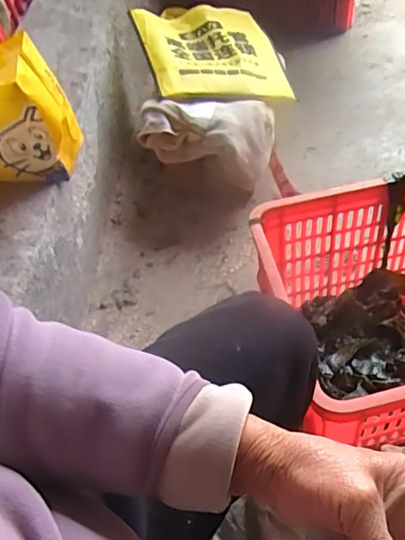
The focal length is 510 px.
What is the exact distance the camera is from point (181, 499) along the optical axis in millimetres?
308

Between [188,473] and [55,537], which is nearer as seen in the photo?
[55,537]

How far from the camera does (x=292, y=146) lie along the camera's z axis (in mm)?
1290

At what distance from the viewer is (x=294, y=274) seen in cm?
84.0

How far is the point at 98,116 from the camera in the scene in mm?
1135

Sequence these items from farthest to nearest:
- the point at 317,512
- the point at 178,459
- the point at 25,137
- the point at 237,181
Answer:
the point at 237,181 > the point at 25,137 > the point at 178,459 > the point at 317,512

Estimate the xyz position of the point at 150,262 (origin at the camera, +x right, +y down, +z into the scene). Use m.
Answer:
(-0.098, -0.004, 1.086)

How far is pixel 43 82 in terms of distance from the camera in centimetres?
85.1

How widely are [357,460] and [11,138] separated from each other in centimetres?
76.0

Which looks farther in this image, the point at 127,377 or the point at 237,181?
the point at 237,181

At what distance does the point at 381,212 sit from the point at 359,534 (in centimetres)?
62.1

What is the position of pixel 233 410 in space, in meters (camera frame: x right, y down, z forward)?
(0.019, 0.084, 0.289)

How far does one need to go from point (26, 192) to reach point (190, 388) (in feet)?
2.213

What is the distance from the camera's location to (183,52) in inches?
47.16

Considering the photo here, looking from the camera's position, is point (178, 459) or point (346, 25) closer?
point (178, 459)

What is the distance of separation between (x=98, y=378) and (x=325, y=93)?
4.310 feet

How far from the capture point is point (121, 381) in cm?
30.6

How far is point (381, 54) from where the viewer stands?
1609 millimetres

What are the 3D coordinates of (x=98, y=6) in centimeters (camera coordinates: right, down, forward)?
(-22.3, -58.9, 134.2)

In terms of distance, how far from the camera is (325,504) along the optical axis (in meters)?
0.245

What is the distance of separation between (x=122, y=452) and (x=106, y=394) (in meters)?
0.037

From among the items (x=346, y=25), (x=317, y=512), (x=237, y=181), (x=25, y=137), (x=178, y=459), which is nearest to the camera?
(x=317, y=512)

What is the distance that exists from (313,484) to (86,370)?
5.83 inches
